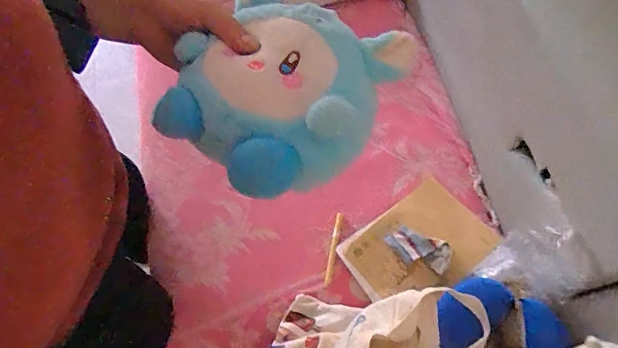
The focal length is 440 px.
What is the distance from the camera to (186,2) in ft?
1.291

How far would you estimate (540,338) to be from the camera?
0.676m

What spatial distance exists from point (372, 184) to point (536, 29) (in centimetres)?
54.3

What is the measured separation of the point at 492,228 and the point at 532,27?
51.0 cm

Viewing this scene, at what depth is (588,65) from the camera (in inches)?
35.17

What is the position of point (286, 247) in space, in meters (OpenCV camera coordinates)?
(-0.043, 0.143, 0.861)

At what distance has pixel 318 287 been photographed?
82.3cm

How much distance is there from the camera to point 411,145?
3.047ft

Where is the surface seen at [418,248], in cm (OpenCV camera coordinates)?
(20.2, 13.8, 81.7)

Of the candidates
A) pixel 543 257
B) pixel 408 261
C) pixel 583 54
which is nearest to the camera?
pixel 543 257

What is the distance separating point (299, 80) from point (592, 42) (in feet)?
2.609

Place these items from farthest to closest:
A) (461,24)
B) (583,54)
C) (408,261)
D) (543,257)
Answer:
(461,24) > (583,54) > (408,261) > (543,257)

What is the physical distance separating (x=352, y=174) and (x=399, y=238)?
0.169 m

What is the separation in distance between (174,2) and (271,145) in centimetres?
16.7

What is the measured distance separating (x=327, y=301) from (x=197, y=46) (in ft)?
1.845

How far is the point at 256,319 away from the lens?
0.816 metres

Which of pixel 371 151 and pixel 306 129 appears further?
pixel 371 151

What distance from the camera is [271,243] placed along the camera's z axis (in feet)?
2.843

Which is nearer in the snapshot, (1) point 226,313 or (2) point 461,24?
(1) point 226,313

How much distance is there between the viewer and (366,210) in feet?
2.854

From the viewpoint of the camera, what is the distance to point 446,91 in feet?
3.327

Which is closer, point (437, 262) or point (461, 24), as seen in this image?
point (437, 262)

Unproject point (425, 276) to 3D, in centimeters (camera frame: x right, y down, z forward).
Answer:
(20.8, 18.3, 79.7)
